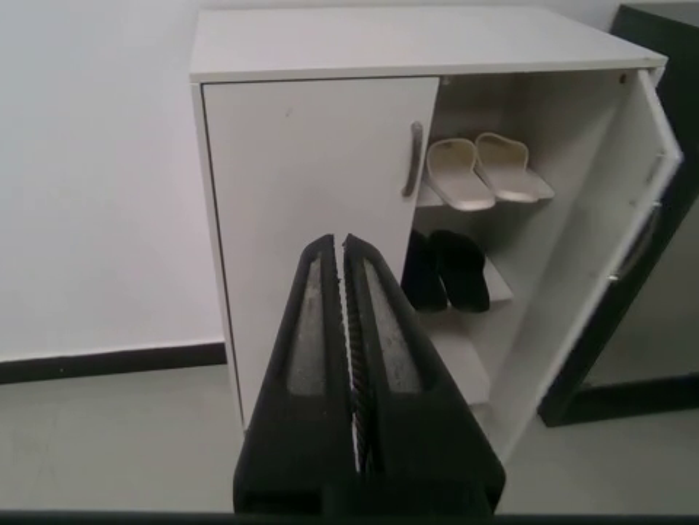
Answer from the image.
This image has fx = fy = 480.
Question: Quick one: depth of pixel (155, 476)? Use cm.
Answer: 82.2 centimeters

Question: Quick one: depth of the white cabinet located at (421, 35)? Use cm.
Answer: 52.5 centimeters

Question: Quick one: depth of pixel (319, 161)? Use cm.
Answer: 48.4 centimeters

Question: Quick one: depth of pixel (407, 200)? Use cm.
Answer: 54.2 centimeters

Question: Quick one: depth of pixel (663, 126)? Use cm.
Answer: 50.1 centimeters

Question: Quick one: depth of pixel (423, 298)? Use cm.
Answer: 74.8 centimeters

